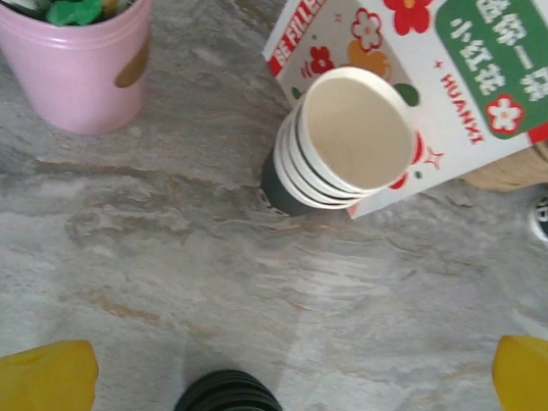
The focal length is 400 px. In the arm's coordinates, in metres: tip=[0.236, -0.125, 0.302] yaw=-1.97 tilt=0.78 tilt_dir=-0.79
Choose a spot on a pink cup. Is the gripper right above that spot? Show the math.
Pink cup: at (79, 73)
Spot straight below the gripper: (180, 327)
Offset right in the picture ~ -0.087 m
Offset up in the picture ~ 0.168 m
Picture right, in the arm's axes = (cos(yaw), sin(yaw)) = (cos(-1.97), sin(-1.97)) = (-0.389, -0.921)
Picture up, in the arm's axes = (-sin(yaw), cos(yaw)) = (0.921, -0.389)
Move = offset right * picture right + offset up * picture up = -0.087 * (-0.389, -0.921) + 0.168 * (0.921, -0.389) = (0.189, 0.015) m
Goal = tip + move = (0.236, -0.125) + (0.189, 0.015) = (0.425, -0.110) m
Distance to move = sqrt(0.189**2 + 0.015**2) = 0.190 m
Lined up (within 0.02 m)? 0.190 >= 0.02, so no
